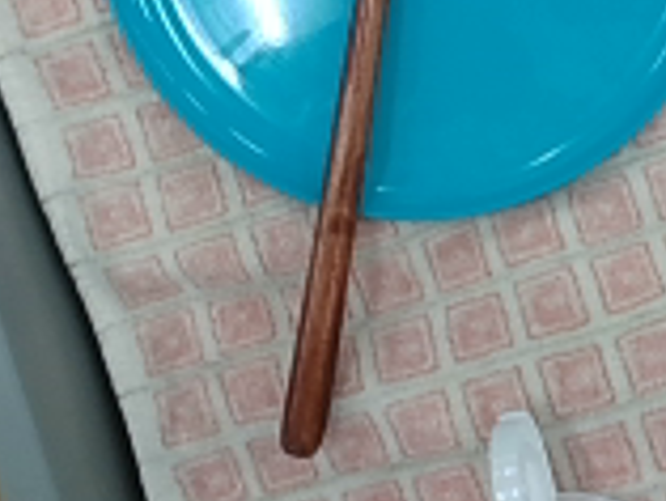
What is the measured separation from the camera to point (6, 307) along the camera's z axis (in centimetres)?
36.6

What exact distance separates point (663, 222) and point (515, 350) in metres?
0.054

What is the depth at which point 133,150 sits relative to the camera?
14.95 inches

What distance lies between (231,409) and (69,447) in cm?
4.5

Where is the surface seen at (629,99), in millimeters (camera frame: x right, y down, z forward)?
(79, -40, 341)

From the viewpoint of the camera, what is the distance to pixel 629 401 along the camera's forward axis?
0.353m

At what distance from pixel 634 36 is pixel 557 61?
0.022m

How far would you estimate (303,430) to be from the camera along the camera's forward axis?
36.3 cm

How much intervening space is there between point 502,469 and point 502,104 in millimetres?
98

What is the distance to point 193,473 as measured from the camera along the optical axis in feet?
1.268

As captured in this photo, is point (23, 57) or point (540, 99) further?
point (23, 57)

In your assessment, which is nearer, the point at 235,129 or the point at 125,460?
the point at 235,129

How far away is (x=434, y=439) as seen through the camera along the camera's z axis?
36.6cm

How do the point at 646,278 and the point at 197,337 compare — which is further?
the point at 197,337

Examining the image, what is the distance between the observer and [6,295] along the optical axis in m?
0.368

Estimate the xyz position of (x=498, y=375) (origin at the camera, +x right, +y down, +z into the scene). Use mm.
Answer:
(46, 35, 360)

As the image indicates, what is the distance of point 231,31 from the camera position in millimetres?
362

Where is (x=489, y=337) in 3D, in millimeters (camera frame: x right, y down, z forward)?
(44, 24, 363)

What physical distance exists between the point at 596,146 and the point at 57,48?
0.511 feet

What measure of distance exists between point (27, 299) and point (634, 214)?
6.73 inches

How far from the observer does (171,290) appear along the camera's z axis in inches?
15.05
